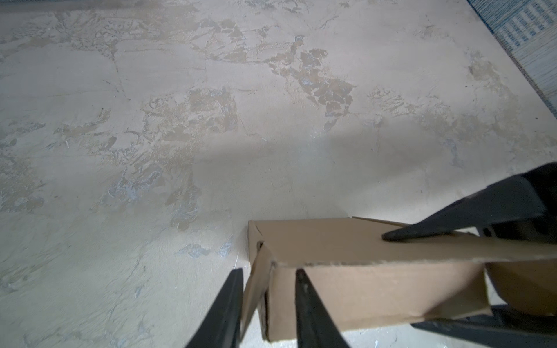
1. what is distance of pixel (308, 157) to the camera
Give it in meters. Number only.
0.315
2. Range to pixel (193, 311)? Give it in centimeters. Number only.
23.3
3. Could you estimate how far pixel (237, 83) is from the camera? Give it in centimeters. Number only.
33.9
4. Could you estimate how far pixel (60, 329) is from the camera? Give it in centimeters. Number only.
21.2
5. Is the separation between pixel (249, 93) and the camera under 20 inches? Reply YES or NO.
YES.
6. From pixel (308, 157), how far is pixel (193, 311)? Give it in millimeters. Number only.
249
